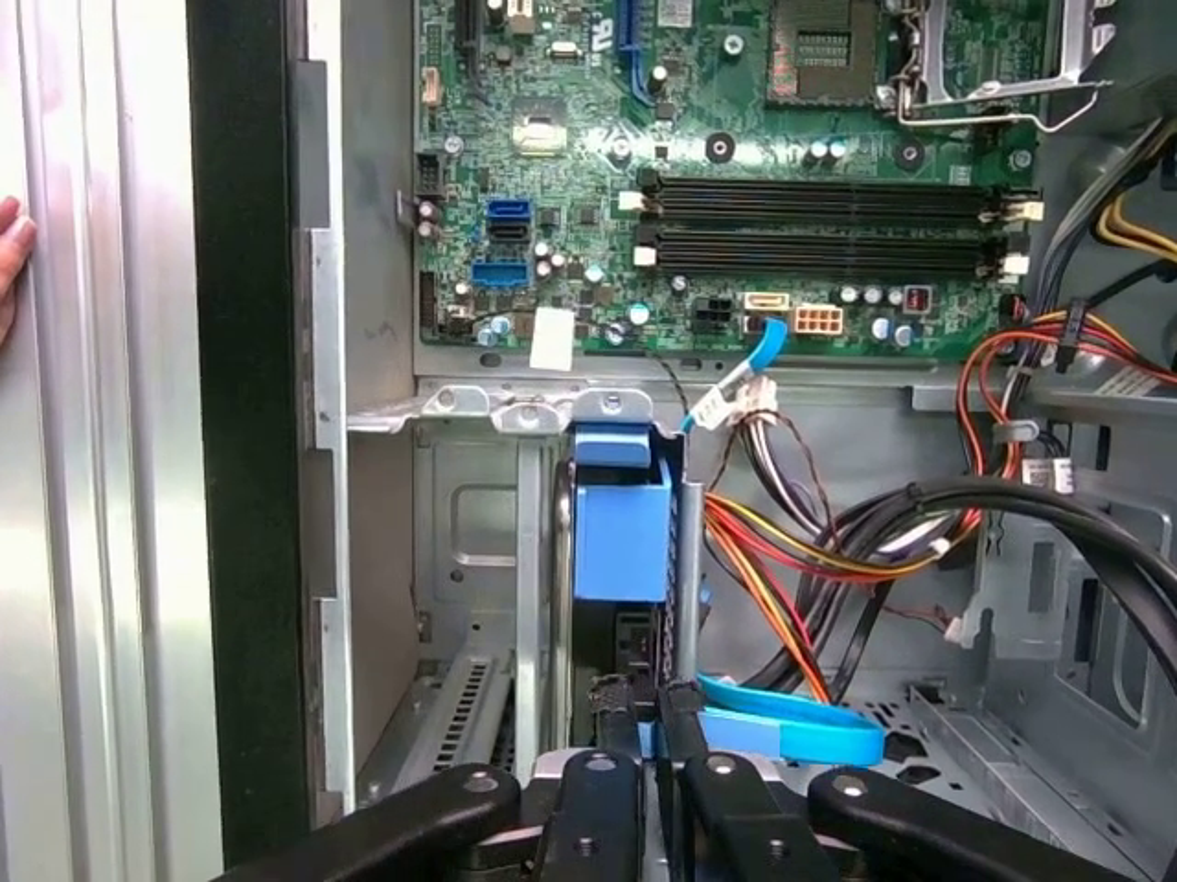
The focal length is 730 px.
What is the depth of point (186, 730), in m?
0.337
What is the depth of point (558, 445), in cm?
16.6
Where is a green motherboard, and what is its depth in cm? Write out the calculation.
Pixel: (681, 173)
Edge pixels: (415, 172), (1031, 181)
Span in pixels = sqrt((1031 - 415)**2 + (181 - 172)**2) = 616 px
Physical span ~ 24.3 cm
Depth = focal length * physical span / span in pixels = 730 * 24.3 / 616 = 28.8 cm
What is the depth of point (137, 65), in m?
0.305
